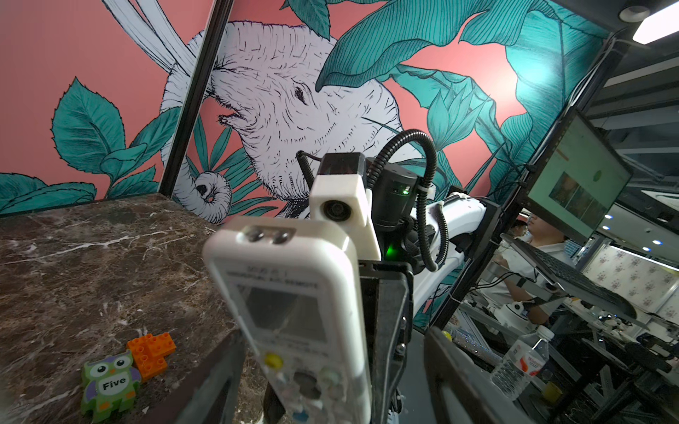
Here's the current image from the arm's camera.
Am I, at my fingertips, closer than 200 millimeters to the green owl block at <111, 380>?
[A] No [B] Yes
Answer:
A
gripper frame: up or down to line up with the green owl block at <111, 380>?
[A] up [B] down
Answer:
B
